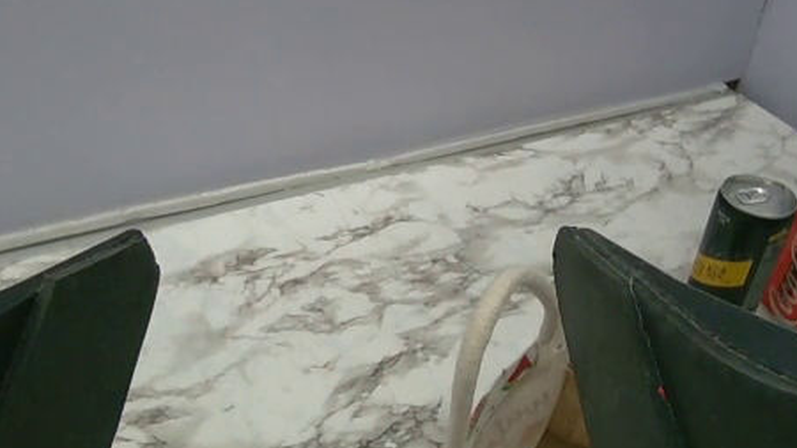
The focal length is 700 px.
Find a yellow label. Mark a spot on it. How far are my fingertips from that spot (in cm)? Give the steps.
Where the fingertips would meet: at (353, 244), depth ≈ 14.9 cm
Yellow label: at (721, 273), depth ≈ 54.4 cm
Ahead = object depth - fingertip depth = 54.4 - 14.9 = 39.5 cm
Right of the fingertips ≈ 27.1 cm
Down from the fingertips ≈ 7.2 cm
Distance = sqrt(ahead^2 + right^2 + down^2) = sqrt(39.5^2 + 27.1^2 + 7.2^2) = 48.4 cm
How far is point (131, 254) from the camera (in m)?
0.14
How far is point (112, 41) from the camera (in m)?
0.62
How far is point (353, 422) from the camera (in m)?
0.53
